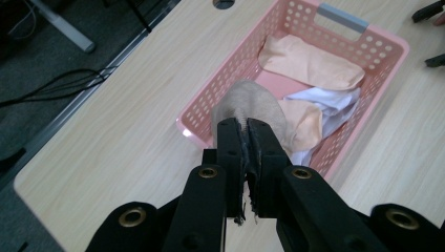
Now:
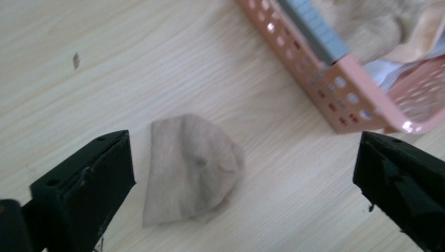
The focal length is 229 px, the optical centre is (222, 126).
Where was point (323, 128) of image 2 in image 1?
hidden
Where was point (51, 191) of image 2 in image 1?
on the gripper
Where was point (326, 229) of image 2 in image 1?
out of view
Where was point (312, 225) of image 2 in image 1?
out of view
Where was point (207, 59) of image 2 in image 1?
hidden
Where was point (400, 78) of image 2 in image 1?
[314, 154]
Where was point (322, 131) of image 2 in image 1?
hidden
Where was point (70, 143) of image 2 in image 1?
out of view
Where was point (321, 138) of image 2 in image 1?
hidden
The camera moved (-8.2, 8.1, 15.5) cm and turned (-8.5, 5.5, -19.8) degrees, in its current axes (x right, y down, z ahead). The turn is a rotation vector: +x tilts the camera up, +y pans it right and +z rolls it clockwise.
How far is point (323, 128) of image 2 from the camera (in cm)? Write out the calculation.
In image 1: hidden, so can't triangulate
Depth ≈ 21.9 cm
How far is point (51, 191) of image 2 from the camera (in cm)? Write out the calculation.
In image 1: it moves with the camera, so can't triangulate
Depth ≈ 5.4 cm
